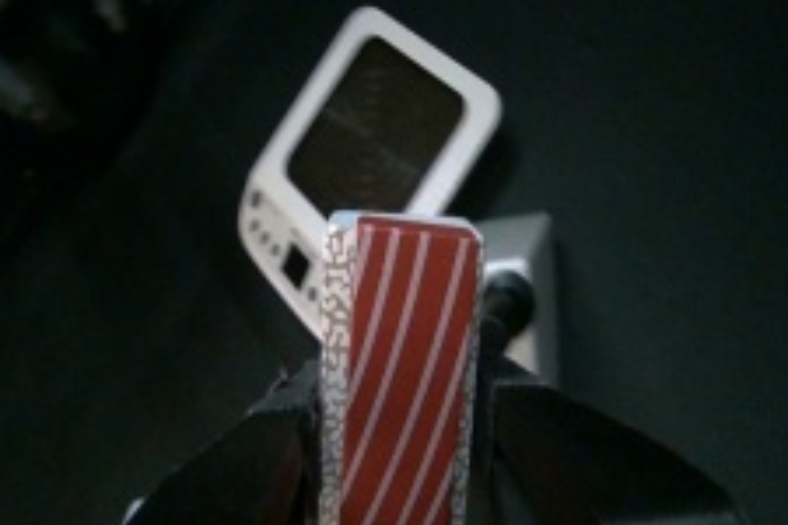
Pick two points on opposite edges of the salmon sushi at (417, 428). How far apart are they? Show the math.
Real size ~ 3.1 cm
Endpoints: (325, 425), (472, 430)
Apparent size = sqrt((472 - 325)**2 + (430 - 425)**2) = 147 px
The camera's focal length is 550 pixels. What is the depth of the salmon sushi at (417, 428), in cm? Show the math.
Depth = focal length * real size / apparent size = 550 * 3.1 / 147 = 11.6 cm
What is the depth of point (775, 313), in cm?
31.0
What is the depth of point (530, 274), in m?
0.32
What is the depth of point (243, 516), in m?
0.08
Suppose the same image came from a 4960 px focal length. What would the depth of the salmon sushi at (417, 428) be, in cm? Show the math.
Depth = focal length * real size / apparent size = 4960 * 3.1 / 147 = 104.6 cm
